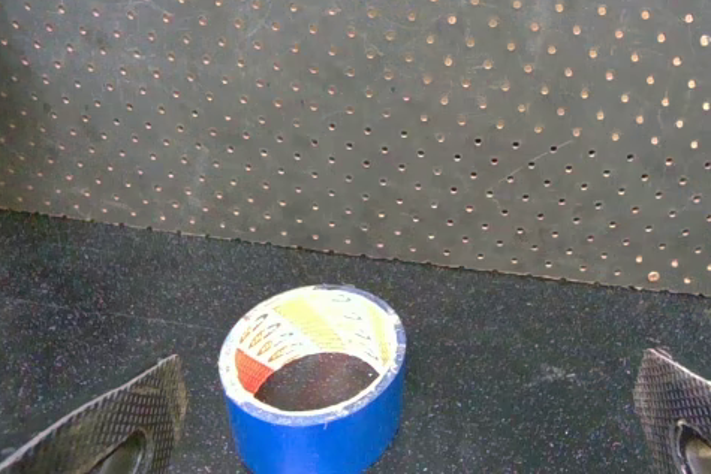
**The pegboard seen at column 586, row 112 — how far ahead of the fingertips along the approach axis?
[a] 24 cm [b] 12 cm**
[a]

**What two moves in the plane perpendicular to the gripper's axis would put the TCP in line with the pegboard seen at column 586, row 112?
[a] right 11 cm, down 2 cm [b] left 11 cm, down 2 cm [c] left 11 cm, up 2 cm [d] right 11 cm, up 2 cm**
[a]

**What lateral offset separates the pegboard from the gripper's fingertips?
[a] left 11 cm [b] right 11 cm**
[b]

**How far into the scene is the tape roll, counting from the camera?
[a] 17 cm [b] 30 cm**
[b]

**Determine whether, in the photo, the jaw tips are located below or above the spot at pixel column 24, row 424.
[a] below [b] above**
[b]

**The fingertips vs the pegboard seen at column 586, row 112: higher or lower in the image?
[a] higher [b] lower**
[b]

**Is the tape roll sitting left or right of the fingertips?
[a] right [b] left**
[b]

